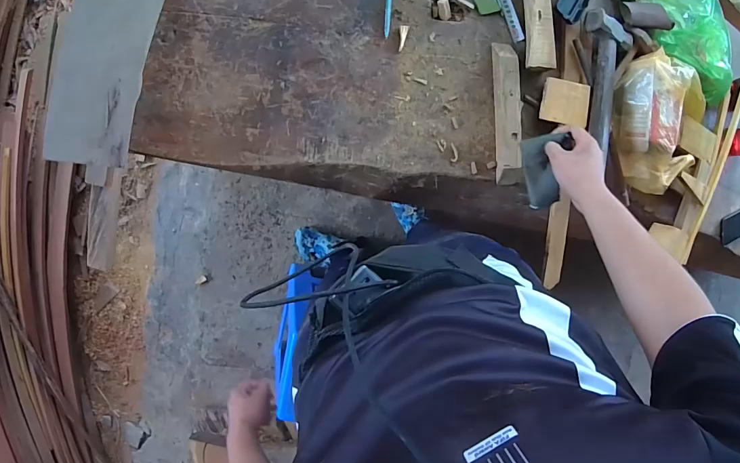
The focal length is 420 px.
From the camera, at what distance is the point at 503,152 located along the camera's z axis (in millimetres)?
663

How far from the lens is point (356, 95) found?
0.644m

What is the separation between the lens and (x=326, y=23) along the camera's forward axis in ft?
2.010

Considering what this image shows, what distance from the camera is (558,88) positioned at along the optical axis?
644 mm

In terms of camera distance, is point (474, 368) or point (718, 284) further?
point (718, 284)

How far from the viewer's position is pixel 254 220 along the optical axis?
139.0cm

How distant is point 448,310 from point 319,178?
383 mm

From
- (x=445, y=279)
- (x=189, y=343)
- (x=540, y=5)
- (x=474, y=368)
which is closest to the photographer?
(x=474, y=368)

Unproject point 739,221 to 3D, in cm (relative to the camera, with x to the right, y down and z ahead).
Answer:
(99.9, -2.5, 80.0)

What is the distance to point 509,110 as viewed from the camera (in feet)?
2.111

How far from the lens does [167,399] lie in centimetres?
145.4

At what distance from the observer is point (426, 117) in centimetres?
66.0

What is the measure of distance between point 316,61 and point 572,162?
1.374 feet

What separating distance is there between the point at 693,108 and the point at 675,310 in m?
0.610

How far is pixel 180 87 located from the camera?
603 millimetres

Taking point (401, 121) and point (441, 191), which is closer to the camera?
point (401, 121)

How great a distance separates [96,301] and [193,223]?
0.586 meters

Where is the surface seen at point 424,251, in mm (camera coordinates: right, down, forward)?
(63, 24, 484)

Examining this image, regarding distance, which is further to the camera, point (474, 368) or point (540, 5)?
point (540, 5)

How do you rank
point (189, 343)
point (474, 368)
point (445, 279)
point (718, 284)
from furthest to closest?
1. point (718, 284)
2. point (189, 343)
3. point (445, 279)
4. point (474, 368)

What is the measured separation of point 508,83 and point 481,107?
62 mm

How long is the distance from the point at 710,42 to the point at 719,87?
11.3cm

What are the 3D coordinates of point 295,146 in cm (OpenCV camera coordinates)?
(-11.9, -13.4, 64.4)
